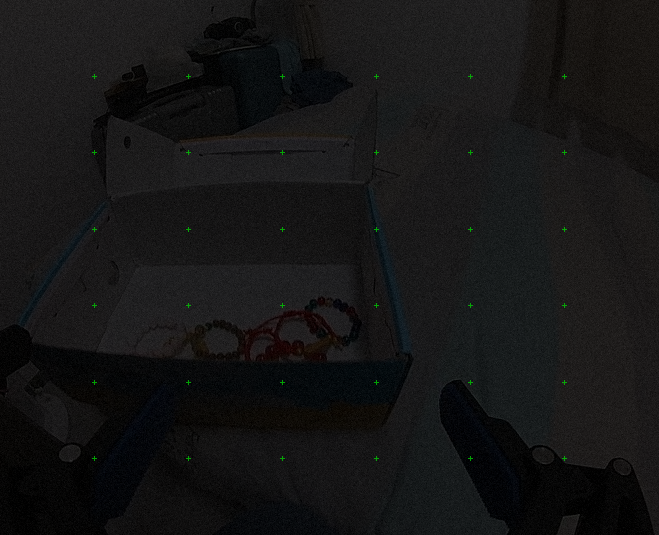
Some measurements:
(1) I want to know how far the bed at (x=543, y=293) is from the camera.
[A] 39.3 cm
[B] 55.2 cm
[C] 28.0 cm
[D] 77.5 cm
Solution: A
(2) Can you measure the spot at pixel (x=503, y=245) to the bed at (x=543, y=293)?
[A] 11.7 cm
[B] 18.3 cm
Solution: A
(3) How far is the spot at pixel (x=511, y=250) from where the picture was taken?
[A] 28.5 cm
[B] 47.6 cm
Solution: B
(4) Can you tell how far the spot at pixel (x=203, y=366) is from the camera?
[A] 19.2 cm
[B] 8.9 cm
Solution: A
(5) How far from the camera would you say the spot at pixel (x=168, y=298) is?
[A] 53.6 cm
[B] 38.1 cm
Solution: B
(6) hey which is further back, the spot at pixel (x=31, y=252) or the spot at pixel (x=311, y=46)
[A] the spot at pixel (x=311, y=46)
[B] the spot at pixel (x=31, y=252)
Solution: A
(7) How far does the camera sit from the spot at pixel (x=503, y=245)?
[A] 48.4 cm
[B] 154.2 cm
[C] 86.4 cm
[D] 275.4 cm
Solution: A
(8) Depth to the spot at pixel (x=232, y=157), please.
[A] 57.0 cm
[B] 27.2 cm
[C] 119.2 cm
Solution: A
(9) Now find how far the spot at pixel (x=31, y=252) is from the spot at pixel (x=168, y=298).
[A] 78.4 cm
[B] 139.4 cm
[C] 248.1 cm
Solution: A
